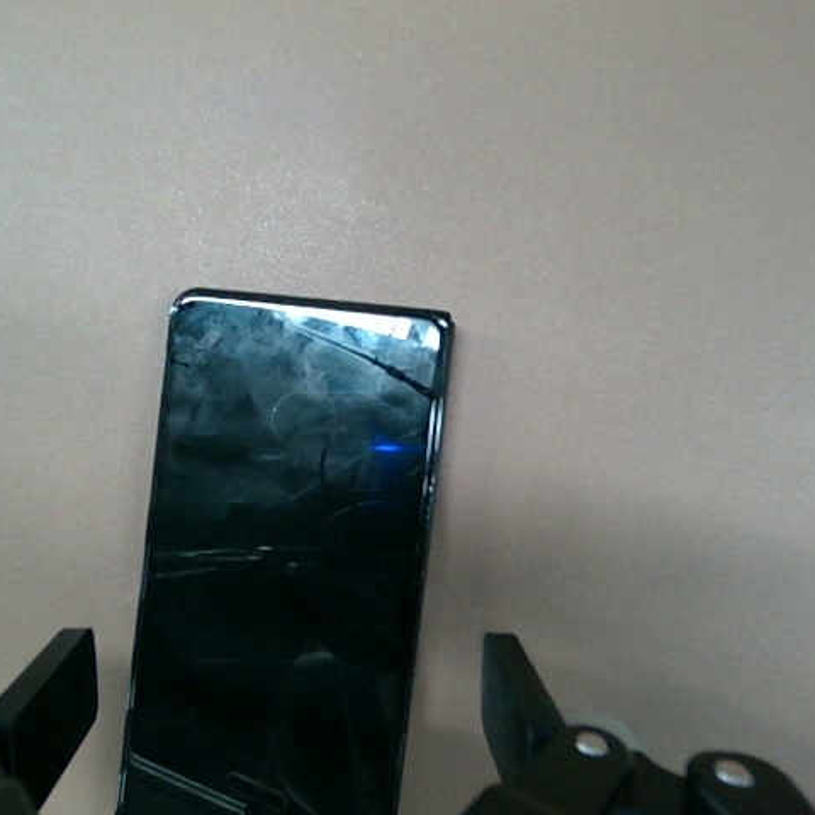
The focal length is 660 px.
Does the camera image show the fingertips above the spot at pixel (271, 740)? Yes.
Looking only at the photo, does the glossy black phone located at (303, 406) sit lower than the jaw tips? No.
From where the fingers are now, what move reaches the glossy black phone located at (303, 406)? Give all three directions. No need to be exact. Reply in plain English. 2 mm to the right, 60 mm up and 12 mm forward in the gripper frame.
